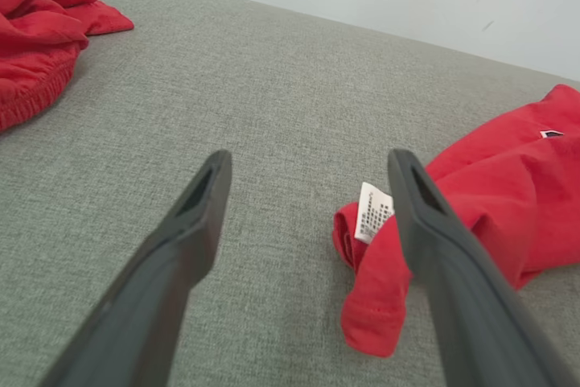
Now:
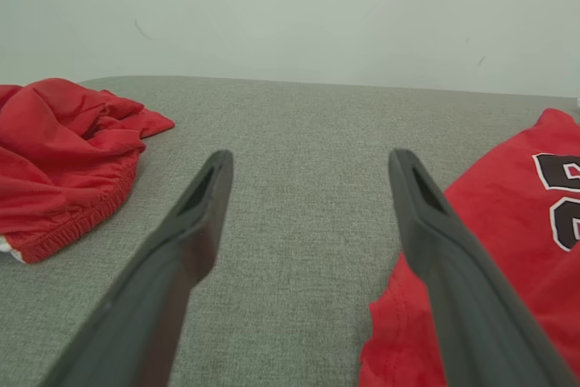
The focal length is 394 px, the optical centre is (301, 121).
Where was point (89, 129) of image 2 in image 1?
[19, 9]
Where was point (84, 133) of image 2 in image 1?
[9, 11]
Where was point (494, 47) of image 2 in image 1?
[503, 13]
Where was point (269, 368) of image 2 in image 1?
[198, 335]
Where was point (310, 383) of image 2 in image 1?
[246, 360]
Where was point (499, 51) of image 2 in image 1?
[508, 18]
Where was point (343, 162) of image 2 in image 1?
[326, 103]
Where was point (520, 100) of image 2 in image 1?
[524, 73]
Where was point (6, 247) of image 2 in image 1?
out of view
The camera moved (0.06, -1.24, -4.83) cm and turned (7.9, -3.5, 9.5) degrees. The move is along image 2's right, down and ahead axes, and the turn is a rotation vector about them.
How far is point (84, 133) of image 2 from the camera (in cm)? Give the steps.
Match in image 1: (9, 11)
Lens distortion: too large to triangulate
Estimated depth ≈ 27.3 cm
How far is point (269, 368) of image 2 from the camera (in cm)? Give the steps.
Match in image 1: (198, 335)
Lens distortion: small
Without the rotation = (198, 335) rotated by (-7.9, 3.5, -9.5) degrees = (259, 422)
Parallax in y = 422 − 368 = 54 px
Pixels from centre = 422 − 121 = 301 px
Depth = (focal length × move down − pixels from centre × move ahead) ÷ parallax = (394 × (-1.24) − 301 × (-4.83)) ÷ 54 = (-488.56 − (-1453.83)) ÷ 54 = 965.27 ÷ 54 = 17.9 cm
